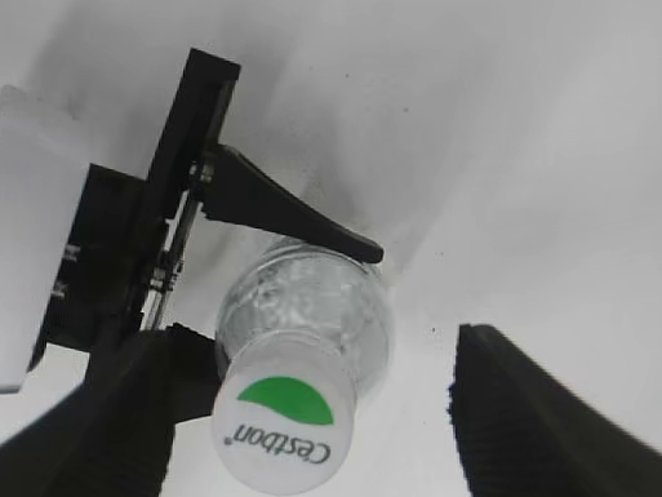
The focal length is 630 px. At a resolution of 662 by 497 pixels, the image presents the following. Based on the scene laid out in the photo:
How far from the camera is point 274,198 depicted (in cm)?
21.9

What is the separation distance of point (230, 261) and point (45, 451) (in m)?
0.236

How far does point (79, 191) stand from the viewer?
143 mm

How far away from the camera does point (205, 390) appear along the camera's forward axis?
0.729 ft

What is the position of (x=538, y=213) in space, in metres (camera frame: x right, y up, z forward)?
(0.097, 0.016, 0.299)

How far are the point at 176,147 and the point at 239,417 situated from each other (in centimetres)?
10.7

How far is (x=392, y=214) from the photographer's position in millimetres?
304

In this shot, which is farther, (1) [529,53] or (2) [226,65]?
(1) [529,53]

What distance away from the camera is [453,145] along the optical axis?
0.297 meters

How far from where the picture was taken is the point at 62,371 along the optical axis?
1.070ft

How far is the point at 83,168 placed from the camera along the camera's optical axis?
0.467 ft

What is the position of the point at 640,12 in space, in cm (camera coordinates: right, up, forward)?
(13.7, 10.5, 28.3)

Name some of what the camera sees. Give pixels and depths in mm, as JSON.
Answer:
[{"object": "cap", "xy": [284, 416], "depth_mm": 134}]

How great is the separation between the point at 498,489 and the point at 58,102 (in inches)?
11.08

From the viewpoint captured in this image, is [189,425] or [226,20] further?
[189,425]

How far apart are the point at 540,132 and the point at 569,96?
2.0cm

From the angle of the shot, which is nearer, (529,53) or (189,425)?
(529,53)

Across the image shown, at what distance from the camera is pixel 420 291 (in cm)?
30.8
